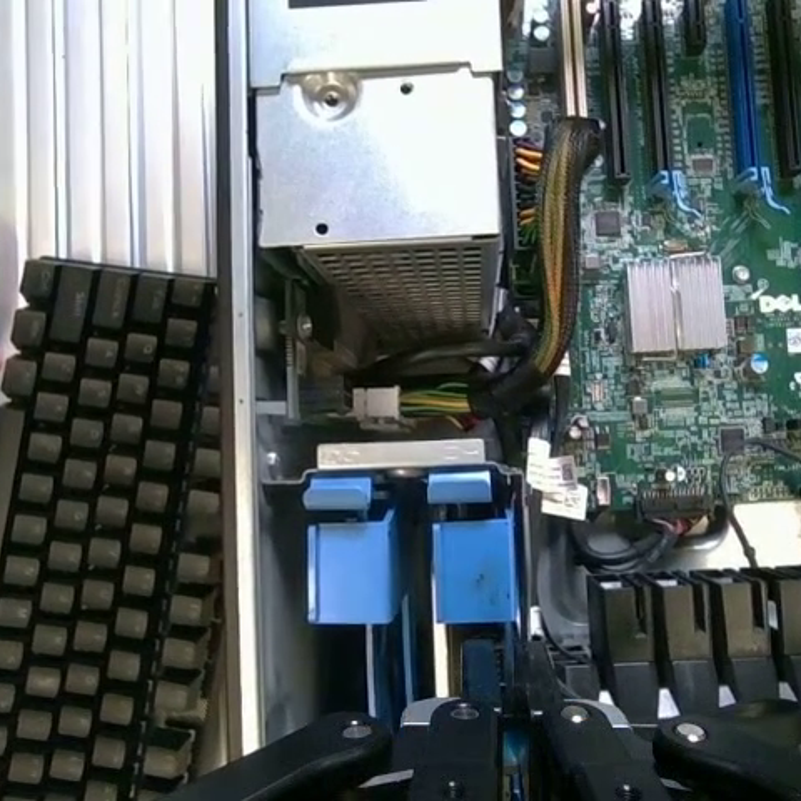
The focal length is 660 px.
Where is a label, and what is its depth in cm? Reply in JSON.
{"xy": [566, 504], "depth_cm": 25.3}
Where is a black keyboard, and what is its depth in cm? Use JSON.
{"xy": [84, 634], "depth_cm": 30.1}
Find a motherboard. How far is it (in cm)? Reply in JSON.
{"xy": [785, 204], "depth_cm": 31.8}
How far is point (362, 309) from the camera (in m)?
0.242
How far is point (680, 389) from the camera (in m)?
0.312
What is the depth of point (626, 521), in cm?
31.5
